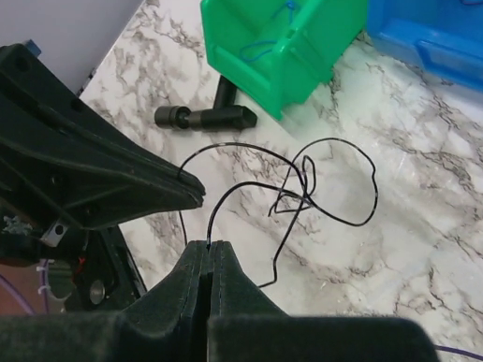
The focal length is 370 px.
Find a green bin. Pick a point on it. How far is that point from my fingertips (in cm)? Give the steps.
Where the fingertips would meet: at (212, 248), depth ~ 14.9 cm
Green bin: at (248, 52), depth ~ 39.0 cm
Ahead = object depth - fingertip depth = 39.0 - 14.9 = 24.1 cm
Right of the fingertips ~ 2.9 cm
Down from the fingertips ~ -17.6 cm
Distance = sqrt(ahead**2 + right**2 + down**2) = sqrt(24.1**2 + 2.9**2 + (-17.6)**2) = 30.0 cm
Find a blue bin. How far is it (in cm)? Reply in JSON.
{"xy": [471, 45], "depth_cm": 22.0}
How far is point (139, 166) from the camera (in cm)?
19.8
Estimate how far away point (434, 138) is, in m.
0.27
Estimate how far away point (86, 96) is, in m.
0.59
